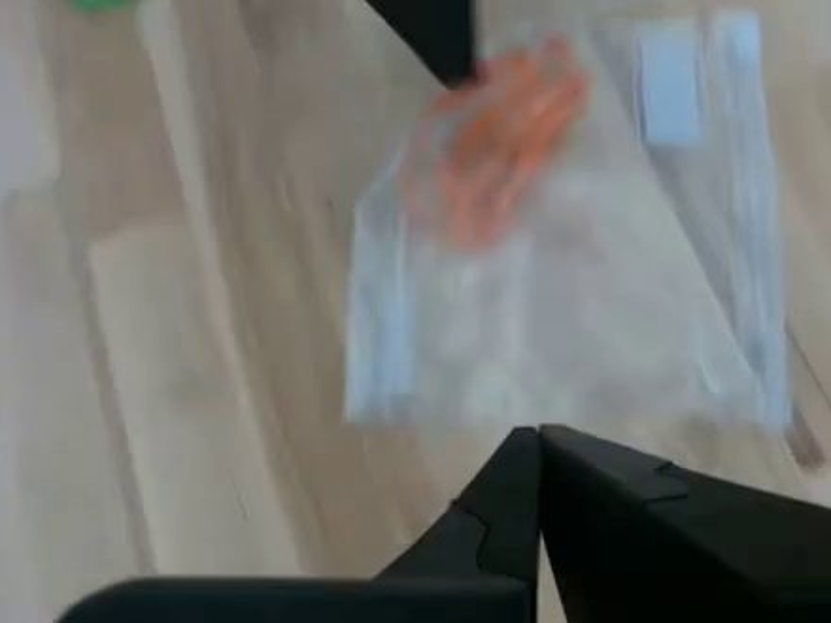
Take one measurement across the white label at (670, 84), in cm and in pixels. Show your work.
Actual size ≈ 2.2 cm
Endpoints: (640, 86), (697, 83)
Size in the image = √((697 − 640)² + (86 − 83)²) = 57 px
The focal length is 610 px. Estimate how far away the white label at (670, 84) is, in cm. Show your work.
Distance = focal length × actual size / size in the image = 610 × 2.2 / 57 = 23.5 cm
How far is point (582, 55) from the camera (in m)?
0.245
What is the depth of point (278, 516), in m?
0.212
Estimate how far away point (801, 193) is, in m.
0.225
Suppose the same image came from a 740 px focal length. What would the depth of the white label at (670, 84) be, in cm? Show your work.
Distance = focal length × actual size / size in the image = 740 × 2.2 / 57 = 28.6 cm
